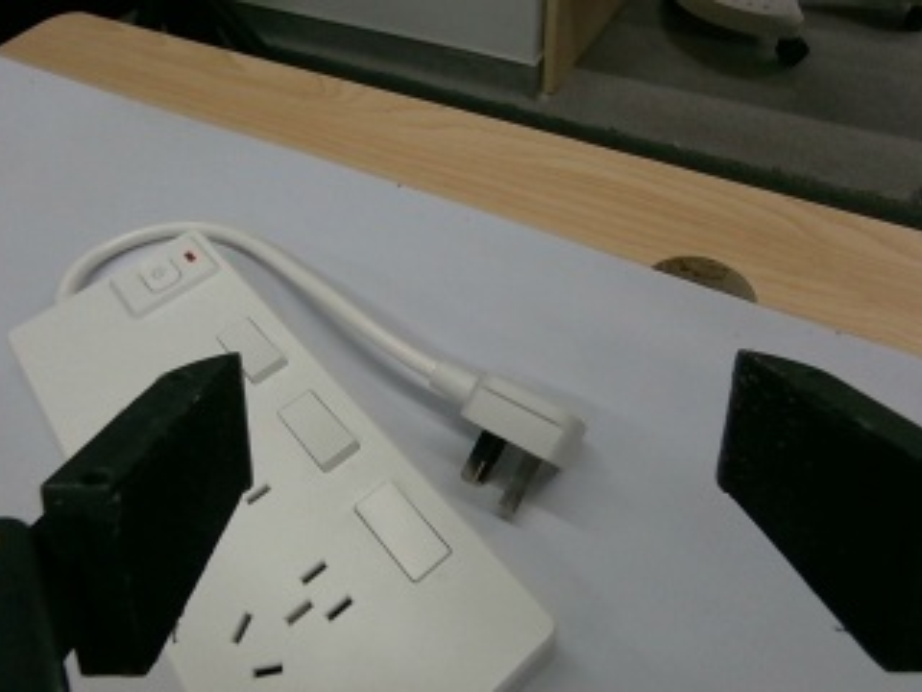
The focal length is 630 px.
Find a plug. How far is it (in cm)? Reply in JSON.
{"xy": [522, 422], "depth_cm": 18.9}
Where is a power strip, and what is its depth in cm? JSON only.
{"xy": [358, 598], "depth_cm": 17.0}
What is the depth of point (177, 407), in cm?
8.1
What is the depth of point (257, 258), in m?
0.29
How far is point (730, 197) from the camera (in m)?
0.32
